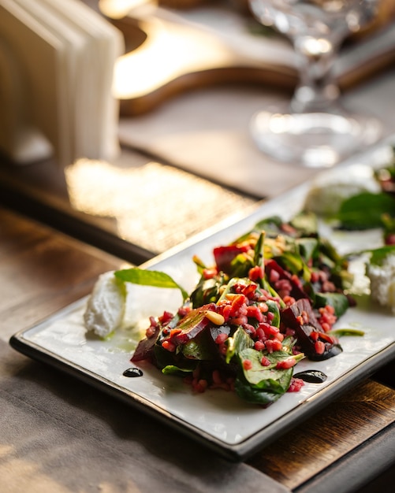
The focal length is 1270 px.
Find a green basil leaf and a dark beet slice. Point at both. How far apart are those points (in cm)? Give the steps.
Green basil leaf: at (149, 279), depth ≈ 67.1 cm
Dark beet slice: at (309, 331), depth ≈ 63.9 cm
Offset across the image ≈ 8.5 cm
Depth offset = 67.1 - 63.9 = 3.2 cm
Total distance = √(offset across the image² + depth offset²) = √(8.5² + 3.2²) = 9.1 cm
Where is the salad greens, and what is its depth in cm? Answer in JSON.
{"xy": [252, 312], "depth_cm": 62.1}
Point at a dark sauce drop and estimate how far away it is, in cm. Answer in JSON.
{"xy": [311, 376], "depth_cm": 61.8}
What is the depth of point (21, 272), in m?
0.755
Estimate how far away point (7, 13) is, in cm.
83.7
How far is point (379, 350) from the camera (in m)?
0.641
